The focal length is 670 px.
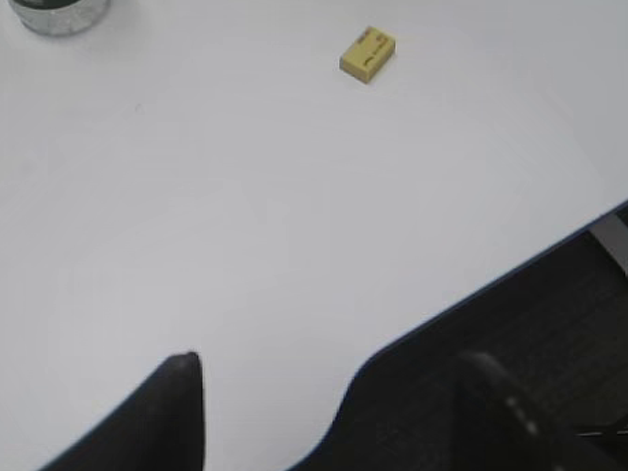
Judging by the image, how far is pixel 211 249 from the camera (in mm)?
351

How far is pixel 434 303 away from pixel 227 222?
4.57 inches

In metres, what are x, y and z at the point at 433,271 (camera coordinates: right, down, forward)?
(0.062, 0.019, 0.351)

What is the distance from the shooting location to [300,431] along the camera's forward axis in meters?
0.314

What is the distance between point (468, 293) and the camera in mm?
347

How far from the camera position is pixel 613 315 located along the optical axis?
1046 mm

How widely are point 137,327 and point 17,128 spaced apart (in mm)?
141

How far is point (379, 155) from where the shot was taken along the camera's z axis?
1.250 feet

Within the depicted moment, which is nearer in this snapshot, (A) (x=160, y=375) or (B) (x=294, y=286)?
(A) (x=160, y=375)

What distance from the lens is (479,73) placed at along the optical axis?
410mm

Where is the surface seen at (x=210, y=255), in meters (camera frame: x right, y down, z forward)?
(-0.054, 0.010, 0.350)

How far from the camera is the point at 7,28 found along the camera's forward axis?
0.411 metres

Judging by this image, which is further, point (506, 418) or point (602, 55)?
point (602, 55)

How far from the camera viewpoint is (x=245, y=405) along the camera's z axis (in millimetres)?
317

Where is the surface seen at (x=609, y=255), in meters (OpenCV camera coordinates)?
(0.471, 0.031, 1.083)

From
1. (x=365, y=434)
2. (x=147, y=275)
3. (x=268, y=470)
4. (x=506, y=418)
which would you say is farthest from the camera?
(x=365, y=434)

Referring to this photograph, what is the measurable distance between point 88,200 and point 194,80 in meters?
0.097

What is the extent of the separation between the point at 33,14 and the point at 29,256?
147 mm

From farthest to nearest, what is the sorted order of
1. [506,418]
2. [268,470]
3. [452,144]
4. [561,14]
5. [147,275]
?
[561,14] → [452,144] → [147,275] → [268,470] → [506,418]

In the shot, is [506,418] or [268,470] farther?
[268,470]

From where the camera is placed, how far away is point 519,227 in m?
0.364

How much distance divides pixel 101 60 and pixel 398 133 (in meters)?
0.183

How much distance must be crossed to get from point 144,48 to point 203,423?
1.102 feet
